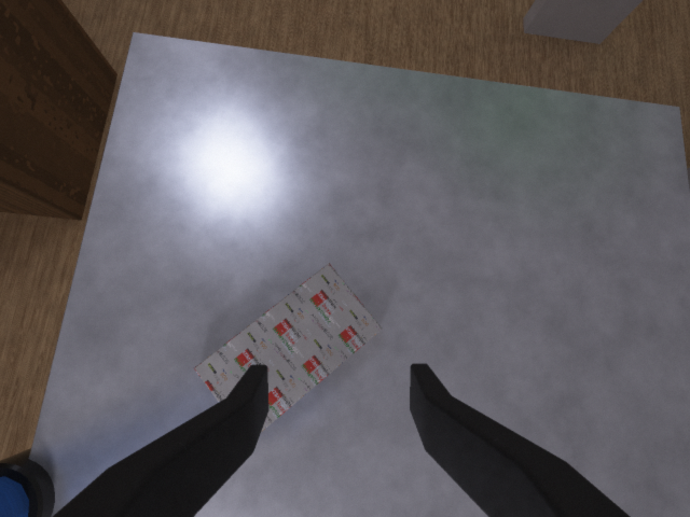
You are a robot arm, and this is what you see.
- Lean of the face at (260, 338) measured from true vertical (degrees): 90
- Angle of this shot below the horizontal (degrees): 77
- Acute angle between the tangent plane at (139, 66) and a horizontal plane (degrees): 0
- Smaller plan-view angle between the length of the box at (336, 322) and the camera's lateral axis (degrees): 39
